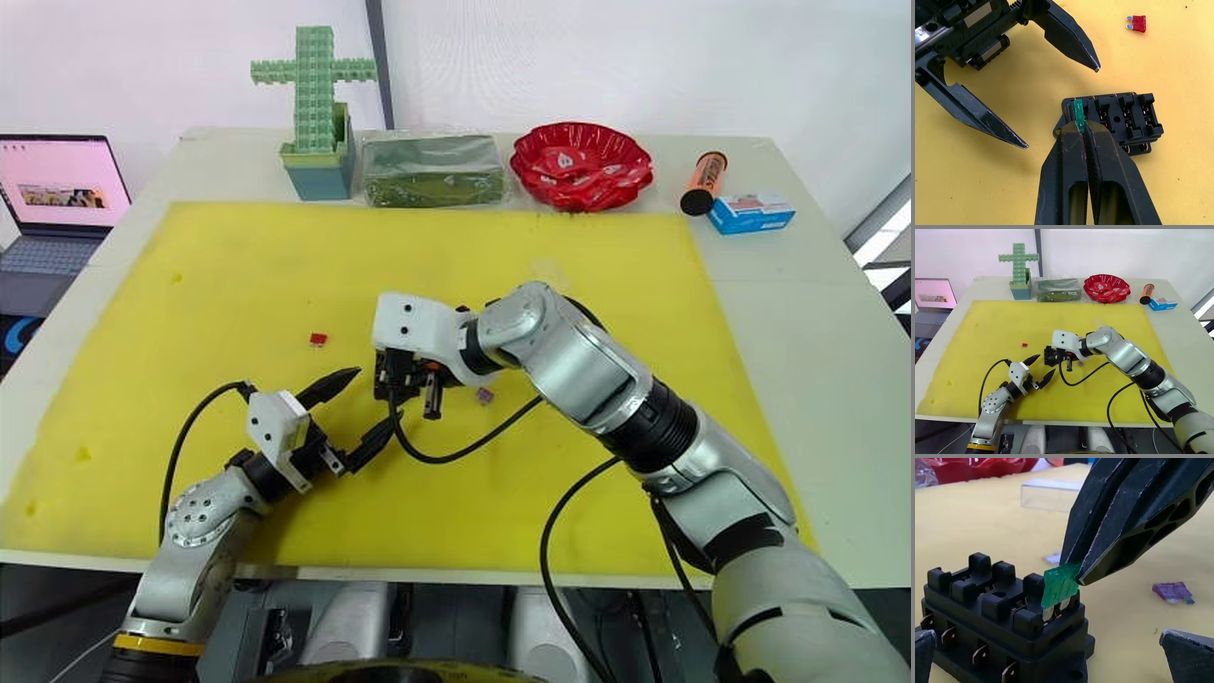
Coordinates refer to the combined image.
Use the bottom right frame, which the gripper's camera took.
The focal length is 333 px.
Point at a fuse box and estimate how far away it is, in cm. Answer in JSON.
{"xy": [1004, 645], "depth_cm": 12.5}
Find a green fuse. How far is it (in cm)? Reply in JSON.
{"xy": [1056, 586], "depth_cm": 11.2}
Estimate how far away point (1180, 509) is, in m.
0.104
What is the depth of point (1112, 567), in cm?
11.4
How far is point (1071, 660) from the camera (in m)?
0.136
